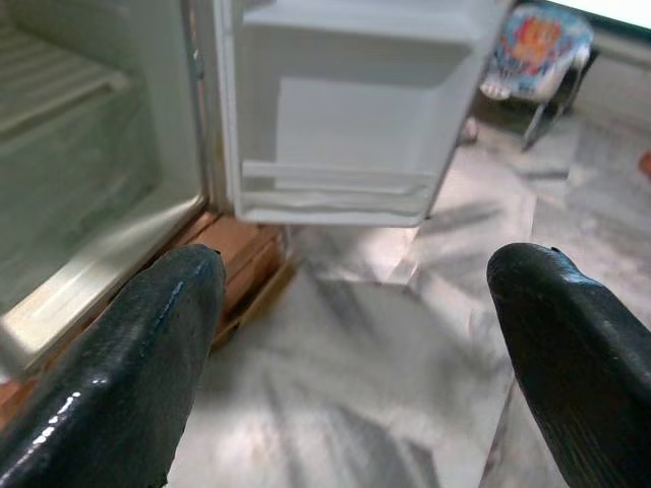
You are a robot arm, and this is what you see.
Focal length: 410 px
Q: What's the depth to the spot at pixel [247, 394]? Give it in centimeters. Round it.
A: Its depth is about 83 centimeters.
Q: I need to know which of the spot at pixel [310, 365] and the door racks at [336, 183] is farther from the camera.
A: I think the spot at pixel [310, 365].
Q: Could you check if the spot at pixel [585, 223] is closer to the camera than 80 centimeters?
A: no
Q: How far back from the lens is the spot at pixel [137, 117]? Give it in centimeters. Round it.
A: Depth: 68 centimeters.
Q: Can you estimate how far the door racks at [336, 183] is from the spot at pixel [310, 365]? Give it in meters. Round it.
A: Somewhere around 0.40 meters.
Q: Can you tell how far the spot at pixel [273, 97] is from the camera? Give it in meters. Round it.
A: Maybe 0.62 meters.
